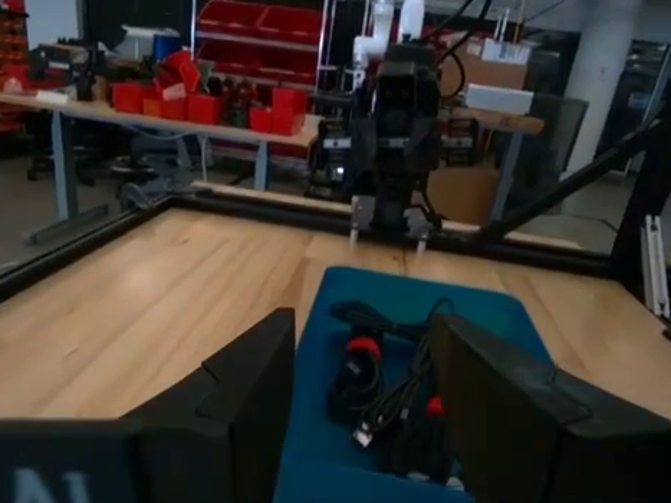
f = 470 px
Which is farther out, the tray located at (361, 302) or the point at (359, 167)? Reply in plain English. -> Looks like the point at (359, 167).
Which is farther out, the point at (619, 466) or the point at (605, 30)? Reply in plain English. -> Looks like the point at (605, 30).
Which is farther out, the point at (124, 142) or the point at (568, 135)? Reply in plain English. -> Looks like the point at (124, 142).
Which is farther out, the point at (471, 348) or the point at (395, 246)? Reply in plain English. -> Looks like the point at (395, 246).
